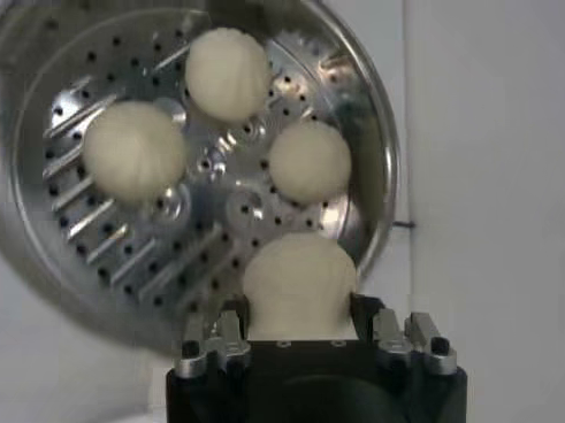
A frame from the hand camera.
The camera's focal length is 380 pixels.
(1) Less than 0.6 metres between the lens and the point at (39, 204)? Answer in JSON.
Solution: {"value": true}
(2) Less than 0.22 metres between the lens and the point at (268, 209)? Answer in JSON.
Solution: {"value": false}
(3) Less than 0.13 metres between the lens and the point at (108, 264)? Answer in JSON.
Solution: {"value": false}
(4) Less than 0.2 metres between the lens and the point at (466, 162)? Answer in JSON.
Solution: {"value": false}
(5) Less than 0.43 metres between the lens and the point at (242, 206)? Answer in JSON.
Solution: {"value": true}
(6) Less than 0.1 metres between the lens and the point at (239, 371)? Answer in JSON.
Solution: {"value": false}
